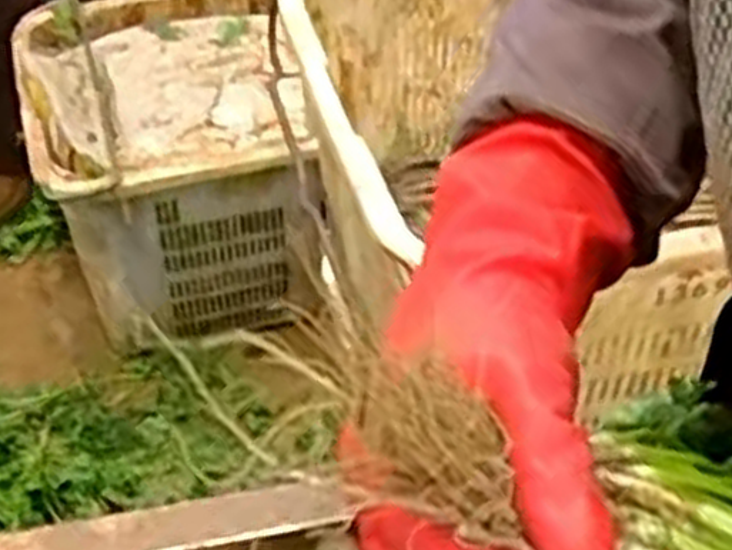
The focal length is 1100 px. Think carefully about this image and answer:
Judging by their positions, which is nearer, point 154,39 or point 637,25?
point 637,25

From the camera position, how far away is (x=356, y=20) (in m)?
1.12

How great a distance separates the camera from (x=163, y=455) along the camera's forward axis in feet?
5.07

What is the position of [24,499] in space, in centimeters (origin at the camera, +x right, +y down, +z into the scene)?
(-44.6, 29.3, 142.2)

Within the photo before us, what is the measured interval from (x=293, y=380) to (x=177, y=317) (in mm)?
200

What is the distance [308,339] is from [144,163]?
1.279 ft

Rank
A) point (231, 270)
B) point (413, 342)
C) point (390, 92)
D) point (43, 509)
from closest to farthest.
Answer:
point (413, 342), point (390, 92), point (43, 509), point (231, 270)

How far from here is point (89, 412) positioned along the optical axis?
1.60m

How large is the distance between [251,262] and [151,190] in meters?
0.21

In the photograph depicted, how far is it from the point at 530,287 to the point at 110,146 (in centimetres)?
129.0

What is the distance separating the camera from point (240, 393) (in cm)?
162.3

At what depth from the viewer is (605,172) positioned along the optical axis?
0.37 metres

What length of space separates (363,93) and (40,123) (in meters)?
0.61

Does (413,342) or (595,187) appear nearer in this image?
(413,342)

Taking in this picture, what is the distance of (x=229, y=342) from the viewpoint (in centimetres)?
169.0

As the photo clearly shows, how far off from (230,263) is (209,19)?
1.423ft

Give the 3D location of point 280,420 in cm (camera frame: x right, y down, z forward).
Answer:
(-12.4, 21.1, 158.8)

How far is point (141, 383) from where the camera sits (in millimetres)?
1660

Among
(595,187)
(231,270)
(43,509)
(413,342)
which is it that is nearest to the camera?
(413,342)

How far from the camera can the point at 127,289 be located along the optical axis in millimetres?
1602

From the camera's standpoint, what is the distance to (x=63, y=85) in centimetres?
164.4

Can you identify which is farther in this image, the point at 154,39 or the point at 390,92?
the point at 154,39

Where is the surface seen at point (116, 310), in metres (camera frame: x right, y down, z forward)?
(-0.378, 0.054, 1.654)
